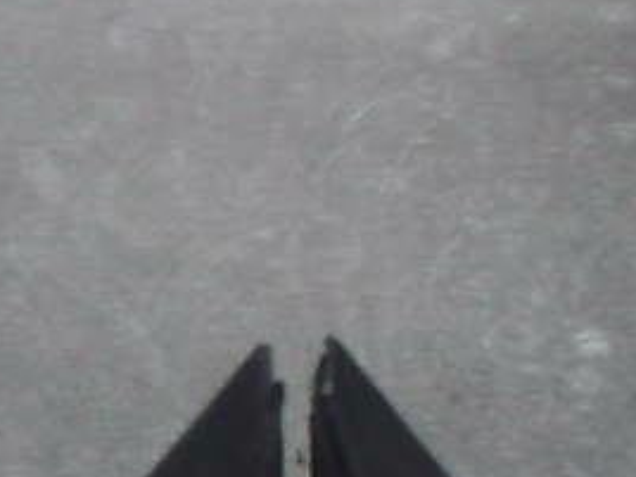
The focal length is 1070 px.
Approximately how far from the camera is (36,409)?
0.266 meters

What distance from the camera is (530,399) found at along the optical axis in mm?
275

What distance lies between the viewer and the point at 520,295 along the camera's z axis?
30.4cm

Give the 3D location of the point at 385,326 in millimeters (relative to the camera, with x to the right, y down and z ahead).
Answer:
(18, 23, 293)

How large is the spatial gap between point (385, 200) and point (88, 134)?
4.05 inches

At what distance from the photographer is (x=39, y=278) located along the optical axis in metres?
0.302

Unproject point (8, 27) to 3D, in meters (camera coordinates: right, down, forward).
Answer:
(-0.121, -0.082, 0.411)

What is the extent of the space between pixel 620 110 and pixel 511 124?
0.137ft

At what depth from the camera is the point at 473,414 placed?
271 millimetres

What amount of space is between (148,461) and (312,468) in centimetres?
15.6

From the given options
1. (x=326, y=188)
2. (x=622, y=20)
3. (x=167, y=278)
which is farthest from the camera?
(x=622, y=20)

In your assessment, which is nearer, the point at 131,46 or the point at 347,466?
the point at 347,466

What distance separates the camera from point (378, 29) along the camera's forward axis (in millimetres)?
422

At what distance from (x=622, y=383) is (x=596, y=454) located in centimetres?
2.5

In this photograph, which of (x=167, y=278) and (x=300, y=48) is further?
(x=300, y=48)

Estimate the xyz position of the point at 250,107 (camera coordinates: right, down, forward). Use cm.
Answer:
(-2.4, -4.6, 37.4)

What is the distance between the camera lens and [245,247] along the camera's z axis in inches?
12.43

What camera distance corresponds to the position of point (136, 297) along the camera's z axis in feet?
0.977

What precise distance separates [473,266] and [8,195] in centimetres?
14.2

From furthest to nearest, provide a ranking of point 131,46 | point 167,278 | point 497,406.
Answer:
point 131,46, point 167,278, point 497,406

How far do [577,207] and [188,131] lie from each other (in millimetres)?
129

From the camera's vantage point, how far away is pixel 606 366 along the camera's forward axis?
0.935ft

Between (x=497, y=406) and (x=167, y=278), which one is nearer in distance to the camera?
(x=497, y=406)
